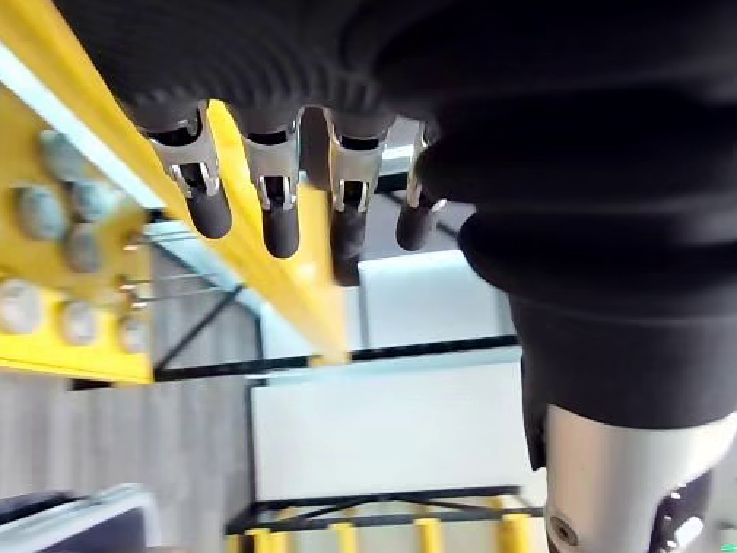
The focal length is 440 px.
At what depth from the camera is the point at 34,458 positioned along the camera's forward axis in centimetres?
102.4

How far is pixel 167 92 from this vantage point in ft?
0.294

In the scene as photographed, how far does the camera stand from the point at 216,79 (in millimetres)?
82

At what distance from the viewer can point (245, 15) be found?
6.4 centimetres

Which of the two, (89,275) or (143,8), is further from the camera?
(89,275)

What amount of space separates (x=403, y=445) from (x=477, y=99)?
93.98 inches

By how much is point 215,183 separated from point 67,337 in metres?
0.804

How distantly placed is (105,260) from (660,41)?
0.980 meters

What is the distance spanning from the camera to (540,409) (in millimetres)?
103

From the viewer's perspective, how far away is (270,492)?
7.405ft

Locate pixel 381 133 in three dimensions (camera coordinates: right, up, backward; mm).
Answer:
(4, 40, -128)

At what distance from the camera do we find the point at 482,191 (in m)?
0.062

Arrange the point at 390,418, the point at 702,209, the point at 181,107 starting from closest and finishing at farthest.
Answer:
the point at 702,209 → the point at 181,107 → the point at 390,418

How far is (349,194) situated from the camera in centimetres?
18.0

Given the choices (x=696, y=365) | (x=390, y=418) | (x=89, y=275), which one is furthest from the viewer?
(x=390, y=418)

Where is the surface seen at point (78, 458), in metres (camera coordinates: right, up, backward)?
(-0.799, -0.503, -1.180)

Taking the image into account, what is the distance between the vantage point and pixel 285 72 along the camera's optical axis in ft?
0.253

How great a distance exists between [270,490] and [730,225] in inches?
100.41

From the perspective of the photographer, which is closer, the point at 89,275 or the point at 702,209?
the point at 702,209

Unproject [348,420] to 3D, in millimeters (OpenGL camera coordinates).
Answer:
(-113, -784, -2323)

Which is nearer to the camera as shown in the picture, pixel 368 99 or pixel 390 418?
pixel 368 99
